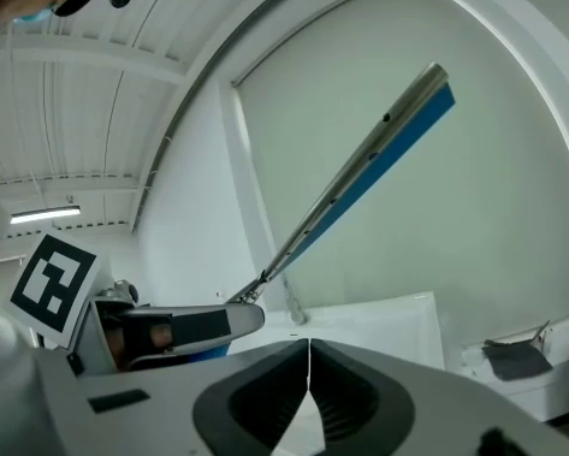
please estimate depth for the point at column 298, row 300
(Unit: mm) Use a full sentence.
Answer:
From the lens, the point at column 298, row 300 is about 1046 millimeters away.
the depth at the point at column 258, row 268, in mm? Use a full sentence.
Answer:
The depth of the point at column 258, row 268 is 1008 millimeters.
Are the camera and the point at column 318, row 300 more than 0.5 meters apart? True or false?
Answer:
true
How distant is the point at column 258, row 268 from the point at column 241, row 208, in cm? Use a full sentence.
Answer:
The distance separating the point at column 241, row 208 and the point at column 258, row 268 is roughly 36.3 centimeters.
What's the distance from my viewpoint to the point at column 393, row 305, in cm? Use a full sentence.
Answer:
In camera coordinates, the point at column 393, row 305 has a depth of 51.6 centimeters.
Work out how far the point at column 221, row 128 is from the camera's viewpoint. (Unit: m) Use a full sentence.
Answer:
Measured from the camera, the point at column 221, row 128 is 1.196 meters away.
